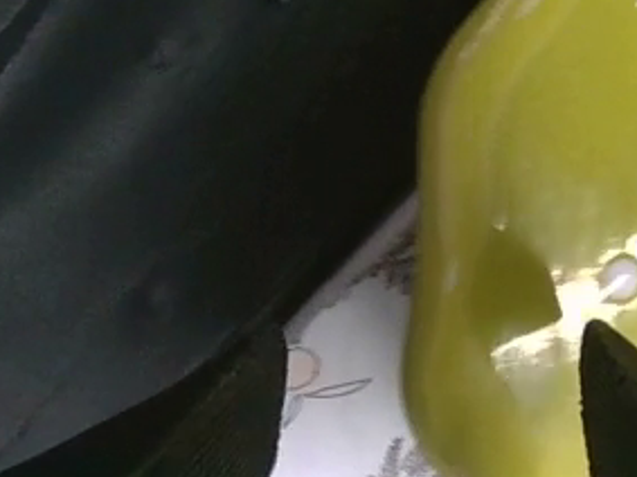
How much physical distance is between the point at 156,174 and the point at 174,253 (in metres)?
0.014

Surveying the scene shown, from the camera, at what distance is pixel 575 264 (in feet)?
0.493

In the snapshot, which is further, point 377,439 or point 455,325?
point 377,439

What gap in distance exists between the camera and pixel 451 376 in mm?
145

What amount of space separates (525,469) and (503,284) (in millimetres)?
36

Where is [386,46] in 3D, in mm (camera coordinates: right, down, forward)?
(11, -32, 145)

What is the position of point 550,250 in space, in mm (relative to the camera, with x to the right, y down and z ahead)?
(40, 2, 149)

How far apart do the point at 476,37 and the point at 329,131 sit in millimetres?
35

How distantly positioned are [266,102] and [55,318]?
0.051 meters

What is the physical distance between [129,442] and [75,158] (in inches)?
2.53

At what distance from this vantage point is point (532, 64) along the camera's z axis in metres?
0.135

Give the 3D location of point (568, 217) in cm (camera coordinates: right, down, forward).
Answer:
(4.3, -0.4, 14.7)

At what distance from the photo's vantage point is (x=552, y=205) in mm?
146

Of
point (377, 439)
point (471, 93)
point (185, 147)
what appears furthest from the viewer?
point (377, 439)

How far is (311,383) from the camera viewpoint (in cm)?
16.3

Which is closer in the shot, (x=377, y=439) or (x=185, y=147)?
(x=185, y=147)

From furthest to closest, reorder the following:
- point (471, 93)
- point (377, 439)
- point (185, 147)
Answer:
1. point (377, 439)
2. point (185, 147)
3. point (471, 93)

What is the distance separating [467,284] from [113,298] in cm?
5.9

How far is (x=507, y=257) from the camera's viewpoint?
0.482ft

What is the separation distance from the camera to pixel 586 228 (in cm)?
14.8

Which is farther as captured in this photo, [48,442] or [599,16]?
[48,442]

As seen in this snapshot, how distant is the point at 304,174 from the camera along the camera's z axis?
0.151 meters

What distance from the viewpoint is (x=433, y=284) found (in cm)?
13.4
